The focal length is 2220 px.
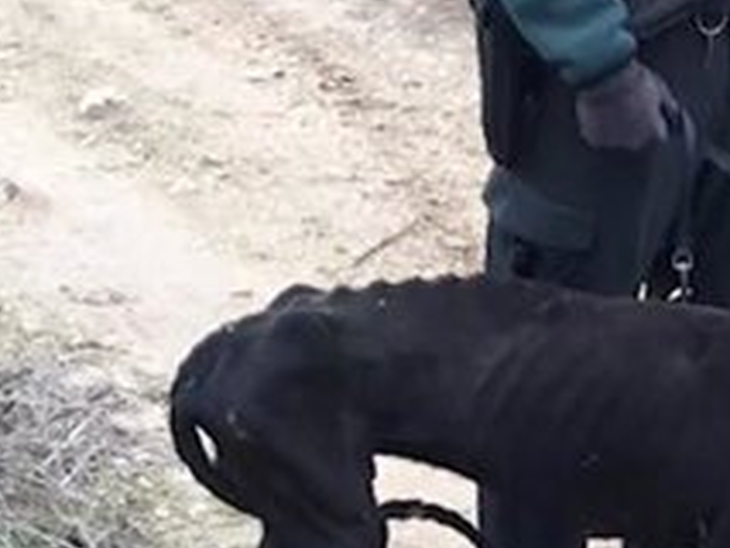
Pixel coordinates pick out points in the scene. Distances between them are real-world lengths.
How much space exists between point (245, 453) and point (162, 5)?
5316 mm

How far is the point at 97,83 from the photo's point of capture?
23.7ft

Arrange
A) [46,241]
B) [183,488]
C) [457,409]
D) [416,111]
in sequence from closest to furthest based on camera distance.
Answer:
1. [457,409]
2. [183,488]
3. [46,241]
4. [416,111]

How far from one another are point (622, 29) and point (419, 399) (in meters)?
0.57

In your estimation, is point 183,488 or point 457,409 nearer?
point 457,409

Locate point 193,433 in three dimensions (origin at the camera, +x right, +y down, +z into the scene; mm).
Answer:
(-232, 216, 3016)

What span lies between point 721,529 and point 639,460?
144 millimetres

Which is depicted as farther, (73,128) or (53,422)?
(73,128)

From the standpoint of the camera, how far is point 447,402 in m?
3.02

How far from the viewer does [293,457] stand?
295cm

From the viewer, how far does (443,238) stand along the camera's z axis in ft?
19.6

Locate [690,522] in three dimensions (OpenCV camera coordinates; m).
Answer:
(0.45, 0.34, 3.02)

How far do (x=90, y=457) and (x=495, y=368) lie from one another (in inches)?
68.1

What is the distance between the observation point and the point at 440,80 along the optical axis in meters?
7.32

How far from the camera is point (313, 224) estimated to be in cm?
609

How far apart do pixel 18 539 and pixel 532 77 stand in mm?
1540

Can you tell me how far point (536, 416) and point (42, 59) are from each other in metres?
4.75

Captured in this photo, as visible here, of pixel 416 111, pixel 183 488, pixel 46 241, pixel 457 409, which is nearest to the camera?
pixel 457 409

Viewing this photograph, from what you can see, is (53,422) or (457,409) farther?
(53,422)

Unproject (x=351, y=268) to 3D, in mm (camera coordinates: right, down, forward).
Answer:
(-35, -13, 5802)

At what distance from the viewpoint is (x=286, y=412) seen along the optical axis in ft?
9.67

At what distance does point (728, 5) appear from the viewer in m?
3.06

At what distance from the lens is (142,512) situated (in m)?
4.37
